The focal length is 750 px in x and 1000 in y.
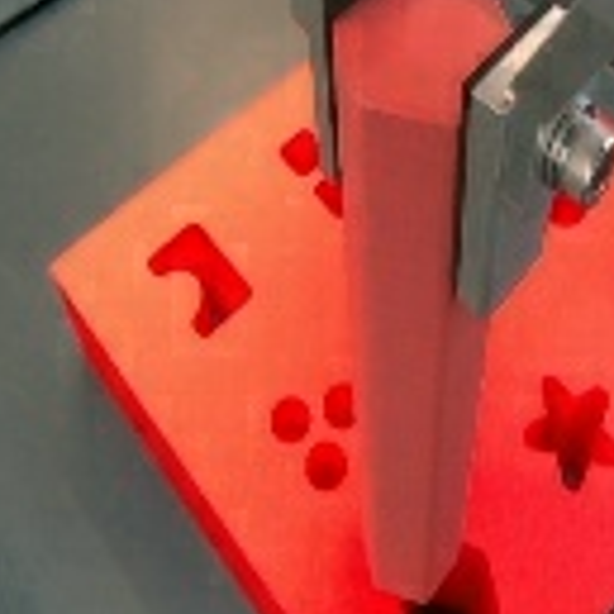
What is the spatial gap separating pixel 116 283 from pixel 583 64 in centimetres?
23.9

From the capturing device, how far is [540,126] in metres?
0.115

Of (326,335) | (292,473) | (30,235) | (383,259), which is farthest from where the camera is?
(30,235)

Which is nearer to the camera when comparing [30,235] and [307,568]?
[307,568]

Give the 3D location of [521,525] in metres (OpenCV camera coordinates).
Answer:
(0.077, 0.059, 0.257)

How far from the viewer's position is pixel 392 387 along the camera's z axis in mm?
166

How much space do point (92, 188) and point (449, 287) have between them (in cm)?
30.1

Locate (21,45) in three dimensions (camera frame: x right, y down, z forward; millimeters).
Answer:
(-166, -115, 461)

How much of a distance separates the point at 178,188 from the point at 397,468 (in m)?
0.187

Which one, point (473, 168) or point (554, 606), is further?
point (554, 606)

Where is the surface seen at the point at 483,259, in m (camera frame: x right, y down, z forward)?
(0.031, -0.006, 0.129)

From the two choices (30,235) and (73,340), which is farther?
(30,235)

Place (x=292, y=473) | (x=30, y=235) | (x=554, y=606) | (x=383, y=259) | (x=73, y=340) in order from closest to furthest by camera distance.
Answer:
(x=383, y=259) → (x=554, y=606) → (x=292, y=473) → (x=73, y=340) → (x=30, y=235)

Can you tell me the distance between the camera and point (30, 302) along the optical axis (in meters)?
0.375

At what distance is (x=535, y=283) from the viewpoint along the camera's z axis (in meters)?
0.304

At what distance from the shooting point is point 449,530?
0.674 ft

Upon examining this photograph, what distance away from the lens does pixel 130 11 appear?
472mm

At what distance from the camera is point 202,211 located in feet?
1.084

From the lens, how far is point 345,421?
0.292 meters

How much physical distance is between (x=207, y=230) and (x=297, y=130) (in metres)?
0.059

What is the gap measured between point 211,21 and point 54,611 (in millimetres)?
277

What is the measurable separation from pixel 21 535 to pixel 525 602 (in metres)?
0.208

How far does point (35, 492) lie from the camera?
32.9cm
